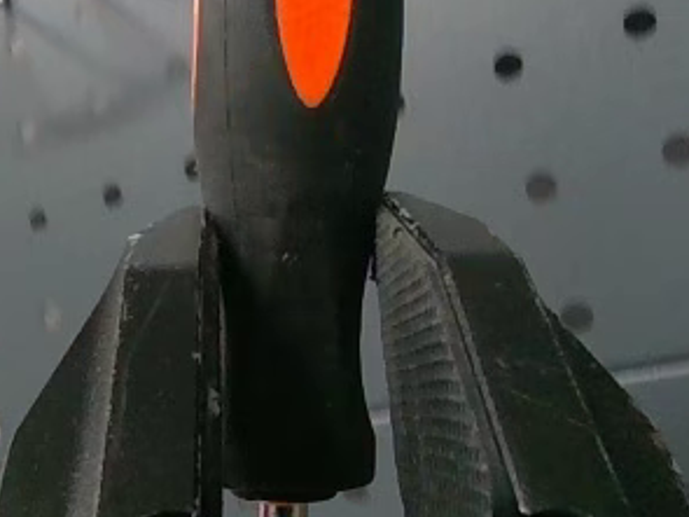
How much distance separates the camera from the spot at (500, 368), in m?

about 0.073 m

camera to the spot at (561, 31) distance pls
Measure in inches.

about 7.0 in

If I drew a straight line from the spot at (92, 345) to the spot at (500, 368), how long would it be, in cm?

about 3.2 cm

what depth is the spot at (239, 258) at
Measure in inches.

about 3.7 in

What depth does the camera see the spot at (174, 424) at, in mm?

about 67 mm

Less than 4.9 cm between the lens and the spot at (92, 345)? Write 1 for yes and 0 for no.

0

